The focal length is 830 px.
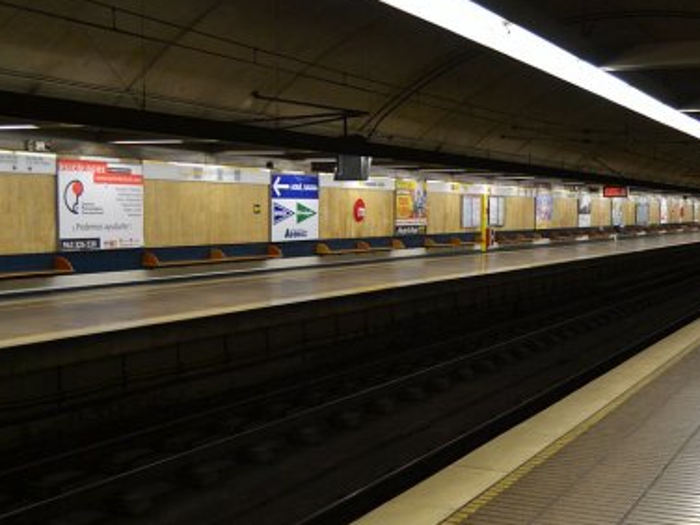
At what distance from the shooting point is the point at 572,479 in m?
4.35

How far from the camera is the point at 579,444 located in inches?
197

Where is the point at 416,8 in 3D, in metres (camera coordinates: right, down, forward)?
(0.44, -1.67, 5.45)

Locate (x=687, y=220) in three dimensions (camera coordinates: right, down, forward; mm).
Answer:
(22934, -2872, 54104)

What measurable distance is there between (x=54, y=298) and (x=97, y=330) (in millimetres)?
4158

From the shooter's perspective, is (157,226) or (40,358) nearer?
(40,358)

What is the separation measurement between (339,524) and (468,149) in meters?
20.4

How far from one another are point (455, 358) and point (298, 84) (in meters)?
8.07

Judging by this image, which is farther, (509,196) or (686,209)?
(686,209)

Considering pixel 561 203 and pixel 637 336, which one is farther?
pixel 561 203

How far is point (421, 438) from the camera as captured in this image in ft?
25.1

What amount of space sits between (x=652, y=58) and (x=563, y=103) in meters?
15.4

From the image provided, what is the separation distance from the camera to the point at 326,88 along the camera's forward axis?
17632mm

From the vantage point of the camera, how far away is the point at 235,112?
1676cm

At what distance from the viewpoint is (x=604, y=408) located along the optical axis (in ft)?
19.3

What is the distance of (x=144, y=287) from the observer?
1496 centimetres

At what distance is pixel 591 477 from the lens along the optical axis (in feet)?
14.3

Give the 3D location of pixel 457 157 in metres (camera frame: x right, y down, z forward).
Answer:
(1.88, -1.84, 14.36)

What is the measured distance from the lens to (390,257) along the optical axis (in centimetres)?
2225

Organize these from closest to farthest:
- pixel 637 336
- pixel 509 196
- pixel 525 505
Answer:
pixel 525 505 < pixel 637 336 < pixel 509 196

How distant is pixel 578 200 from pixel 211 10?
81.7 ft

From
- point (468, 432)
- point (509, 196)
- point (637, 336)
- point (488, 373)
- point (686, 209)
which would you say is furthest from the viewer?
point (686, 209)

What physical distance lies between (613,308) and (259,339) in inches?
336
